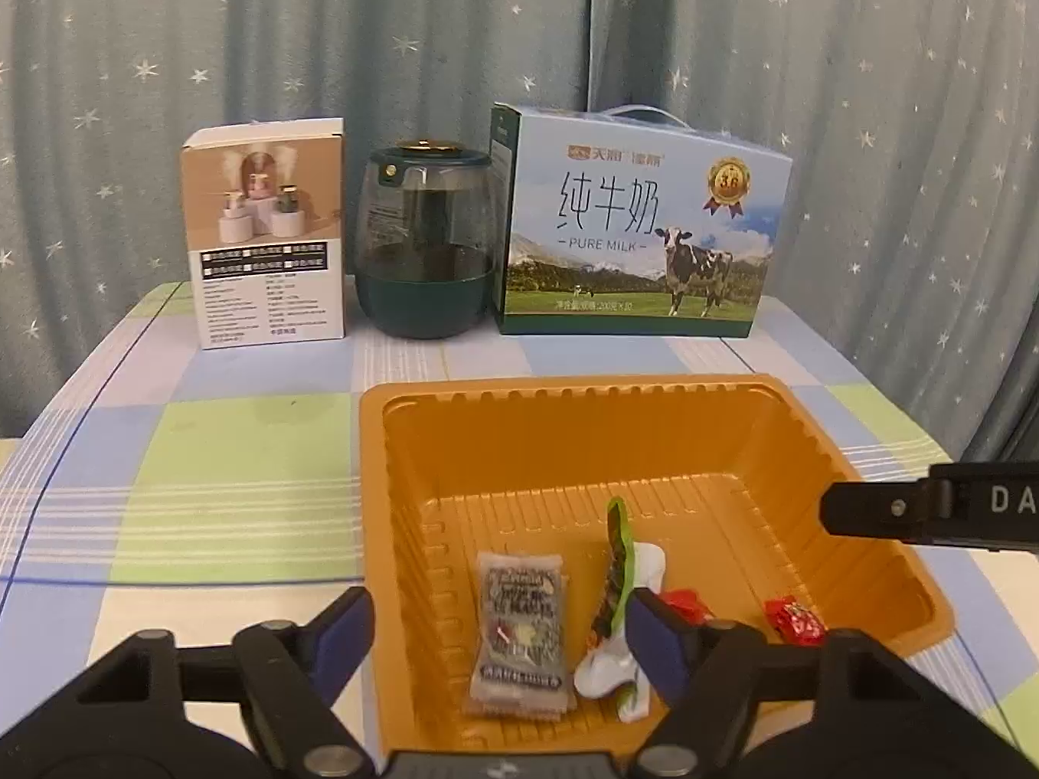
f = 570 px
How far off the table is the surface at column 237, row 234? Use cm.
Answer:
10.3
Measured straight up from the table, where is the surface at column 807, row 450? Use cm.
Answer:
5.8
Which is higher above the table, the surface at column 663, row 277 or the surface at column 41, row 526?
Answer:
surface at column 663, row 277
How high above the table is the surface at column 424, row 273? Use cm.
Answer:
6.3
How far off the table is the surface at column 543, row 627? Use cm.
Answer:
2.2
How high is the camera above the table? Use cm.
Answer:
24.0
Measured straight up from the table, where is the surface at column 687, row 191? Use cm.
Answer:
14.9
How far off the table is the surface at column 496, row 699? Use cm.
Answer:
1.9
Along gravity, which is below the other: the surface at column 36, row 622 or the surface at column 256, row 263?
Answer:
surface at column 36, row 622
